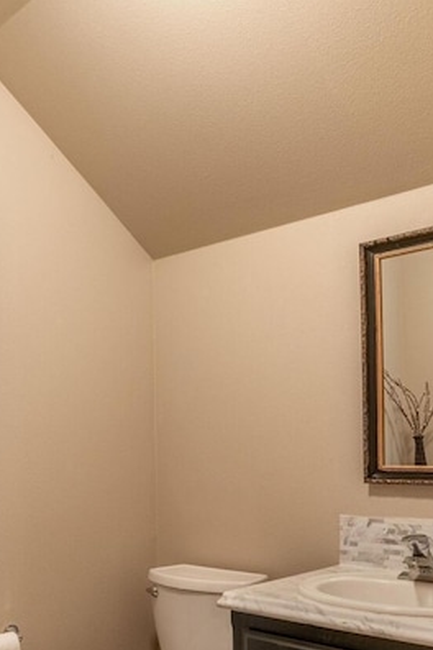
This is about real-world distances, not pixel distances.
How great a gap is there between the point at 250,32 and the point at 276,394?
105 centimetres

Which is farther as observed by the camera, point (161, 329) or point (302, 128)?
point (161, 329)

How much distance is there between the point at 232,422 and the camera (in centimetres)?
250

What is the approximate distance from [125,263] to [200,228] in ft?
1.06

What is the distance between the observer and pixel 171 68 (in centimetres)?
216

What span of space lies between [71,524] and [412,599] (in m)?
1.13

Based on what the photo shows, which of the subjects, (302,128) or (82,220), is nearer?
(302,128)

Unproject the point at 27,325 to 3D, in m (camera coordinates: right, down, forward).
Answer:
(-0.62, 0.01, 2.35)

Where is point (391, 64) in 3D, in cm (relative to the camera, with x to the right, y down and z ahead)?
(42, -62, 198)

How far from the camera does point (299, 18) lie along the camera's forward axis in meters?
1.96

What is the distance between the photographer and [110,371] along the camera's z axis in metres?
2.61

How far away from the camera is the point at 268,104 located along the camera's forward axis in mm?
2172

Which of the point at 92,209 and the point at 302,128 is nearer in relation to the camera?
the point at 302,128

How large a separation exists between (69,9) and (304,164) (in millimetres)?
782

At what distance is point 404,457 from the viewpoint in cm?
209

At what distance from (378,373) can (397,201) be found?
500 mm

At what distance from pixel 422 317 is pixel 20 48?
1416mm

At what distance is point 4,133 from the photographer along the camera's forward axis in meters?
2.38

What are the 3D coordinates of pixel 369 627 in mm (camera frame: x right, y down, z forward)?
(324, 645, 1490)

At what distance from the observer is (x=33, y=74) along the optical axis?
2328mm

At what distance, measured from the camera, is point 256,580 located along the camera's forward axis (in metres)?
2.29
